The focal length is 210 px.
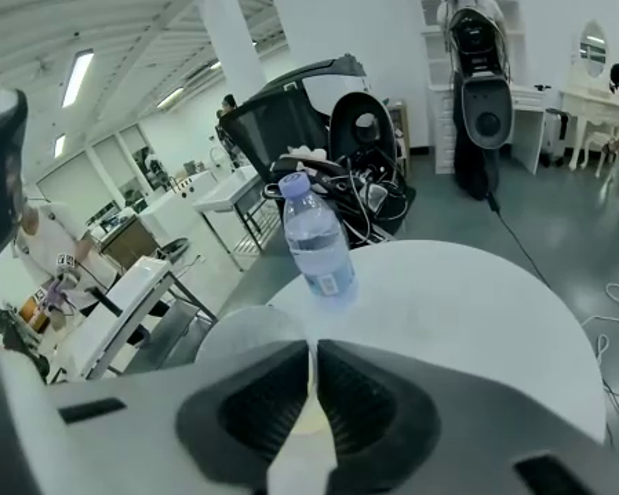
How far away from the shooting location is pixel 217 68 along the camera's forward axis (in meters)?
3.416

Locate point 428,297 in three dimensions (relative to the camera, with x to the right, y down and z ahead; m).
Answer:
(0.164, 0.070, 0.261)

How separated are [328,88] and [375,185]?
619 millimetres

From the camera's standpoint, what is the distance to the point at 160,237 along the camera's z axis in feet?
10.245

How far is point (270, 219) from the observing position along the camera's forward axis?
1.953 metres

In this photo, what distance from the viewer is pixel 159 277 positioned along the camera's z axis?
90.5 centimetres

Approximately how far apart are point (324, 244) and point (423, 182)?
1791 millimetres

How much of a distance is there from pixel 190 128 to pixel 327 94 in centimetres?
568.9

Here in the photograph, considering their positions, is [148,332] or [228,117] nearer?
[228,117]

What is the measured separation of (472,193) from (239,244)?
208.3cm

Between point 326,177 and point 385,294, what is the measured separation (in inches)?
16.51

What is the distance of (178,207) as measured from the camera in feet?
10.262

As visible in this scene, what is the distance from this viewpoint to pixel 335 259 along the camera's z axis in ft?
0.787

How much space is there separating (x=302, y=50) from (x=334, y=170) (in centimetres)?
212.1

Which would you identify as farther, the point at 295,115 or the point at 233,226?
the point at 233,226

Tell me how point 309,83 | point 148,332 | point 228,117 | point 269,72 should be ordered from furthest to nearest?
1. point 269,72
2. point 148,332
3. point 309,83
4. point 228,117

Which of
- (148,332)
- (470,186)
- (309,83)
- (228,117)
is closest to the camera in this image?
(228,117)

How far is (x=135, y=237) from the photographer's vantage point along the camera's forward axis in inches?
88.63

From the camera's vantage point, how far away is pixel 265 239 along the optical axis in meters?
1.773

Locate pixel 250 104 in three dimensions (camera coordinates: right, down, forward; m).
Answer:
(-0.255, -0.606, 0.752)

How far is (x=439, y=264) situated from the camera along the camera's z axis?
0.958 feet

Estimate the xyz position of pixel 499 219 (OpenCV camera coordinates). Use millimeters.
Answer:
(1256, -169, 1069)

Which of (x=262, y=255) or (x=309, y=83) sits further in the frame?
(x=262, y=255)
